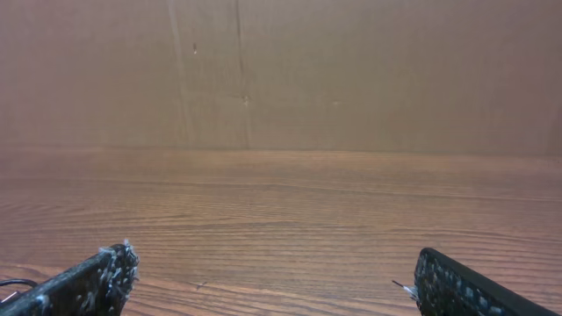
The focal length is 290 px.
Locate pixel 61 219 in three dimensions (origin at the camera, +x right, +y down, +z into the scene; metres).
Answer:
(-0.340, 0.099, 0.441)

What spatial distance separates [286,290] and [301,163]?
0.305 m

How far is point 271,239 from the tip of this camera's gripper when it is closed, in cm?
29.3

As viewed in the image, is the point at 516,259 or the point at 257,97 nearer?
the point at 516,259

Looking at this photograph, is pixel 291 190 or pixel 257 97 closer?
pixel 291 190

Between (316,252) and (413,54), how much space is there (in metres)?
0.408

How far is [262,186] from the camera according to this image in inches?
19.72

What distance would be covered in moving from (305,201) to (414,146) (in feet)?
0.966

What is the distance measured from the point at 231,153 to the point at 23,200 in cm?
38.3

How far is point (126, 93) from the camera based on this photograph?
653 millimetres

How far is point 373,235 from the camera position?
0.373 meters

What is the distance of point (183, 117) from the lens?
0.654 metres

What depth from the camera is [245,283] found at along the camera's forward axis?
313 mm

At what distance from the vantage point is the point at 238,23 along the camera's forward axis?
1.821ft

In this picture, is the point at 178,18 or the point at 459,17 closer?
the point at 459,17

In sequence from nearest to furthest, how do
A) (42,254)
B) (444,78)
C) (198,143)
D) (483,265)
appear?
(483,265)
(42,254)
(444,78)
(198,143)

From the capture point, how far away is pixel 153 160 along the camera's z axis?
0.628 m

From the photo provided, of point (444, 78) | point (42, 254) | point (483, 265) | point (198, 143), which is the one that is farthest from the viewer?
point (198, 143)

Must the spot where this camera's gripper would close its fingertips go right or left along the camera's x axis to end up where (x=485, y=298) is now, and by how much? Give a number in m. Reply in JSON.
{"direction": "right", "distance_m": 0.048}

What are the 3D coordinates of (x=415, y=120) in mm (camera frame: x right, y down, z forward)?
(276, -73, 573)

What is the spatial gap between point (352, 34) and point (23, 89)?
2.575 feet

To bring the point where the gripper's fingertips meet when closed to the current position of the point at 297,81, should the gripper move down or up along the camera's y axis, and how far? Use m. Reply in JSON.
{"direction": "up", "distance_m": 0.189}

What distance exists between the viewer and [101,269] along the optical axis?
7.5 centimetres

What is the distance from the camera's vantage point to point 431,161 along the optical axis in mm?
552

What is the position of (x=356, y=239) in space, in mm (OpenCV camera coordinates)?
(101, 107, 369)

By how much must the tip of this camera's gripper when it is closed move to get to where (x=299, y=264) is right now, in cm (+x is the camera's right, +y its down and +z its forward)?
(2.4, 9.2, 24.0)

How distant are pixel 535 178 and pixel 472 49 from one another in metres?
0.247
